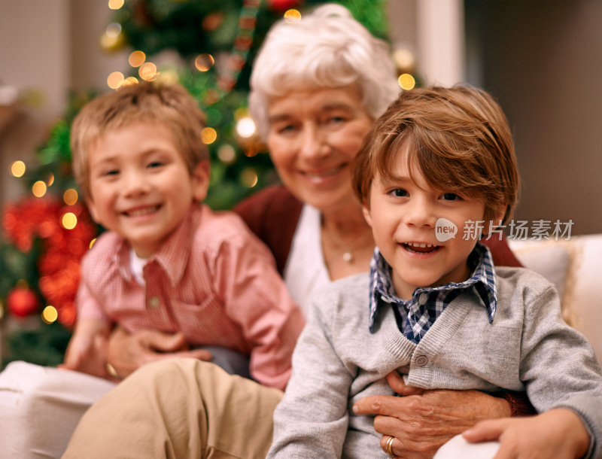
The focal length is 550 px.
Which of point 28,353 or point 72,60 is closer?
point 28,353

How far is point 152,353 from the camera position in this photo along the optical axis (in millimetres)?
1422

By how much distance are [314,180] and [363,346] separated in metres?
0.58

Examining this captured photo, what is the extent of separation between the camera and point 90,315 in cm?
155

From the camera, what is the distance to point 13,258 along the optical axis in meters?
2.38

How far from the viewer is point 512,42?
116 inches

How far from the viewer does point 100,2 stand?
320 cm

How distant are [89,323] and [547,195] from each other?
7.38ft

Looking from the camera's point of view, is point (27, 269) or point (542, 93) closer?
point (27, 269)

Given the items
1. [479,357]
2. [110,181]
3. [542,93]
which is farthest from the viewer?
[542,93]

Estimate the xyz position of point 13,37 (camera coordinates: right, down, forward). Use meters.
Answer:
(-1.56, -1.04, 2.97)

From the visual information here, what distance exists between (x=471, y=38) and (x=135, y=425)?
287 cm

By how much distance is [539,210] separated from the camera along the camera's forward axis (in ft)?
8.84

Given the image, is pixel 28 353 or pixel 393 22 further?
pixel 393 22

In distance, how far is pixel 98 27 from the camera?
3219 mm

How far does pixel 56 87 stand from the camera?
3008 mm

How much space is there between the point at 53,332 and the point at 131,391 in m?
1.56

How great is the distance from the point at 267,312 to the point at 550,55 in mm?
2281

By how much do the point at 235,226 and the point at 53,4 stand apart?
2283mm

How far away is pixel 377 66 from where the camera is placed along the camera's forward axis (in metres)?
1.48

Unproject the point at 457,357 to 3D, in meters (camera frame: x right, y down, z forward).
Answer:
(0.27, 0.22, 0.94)

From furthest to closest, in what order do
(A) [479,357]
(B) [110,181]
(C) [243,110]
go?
1. (C) [243,110]
2. (B) [110,181]
3. (A) [479,357]

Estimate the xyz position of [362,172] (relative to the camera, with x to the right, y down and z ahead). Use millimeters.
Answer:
(122, -113, 1088)
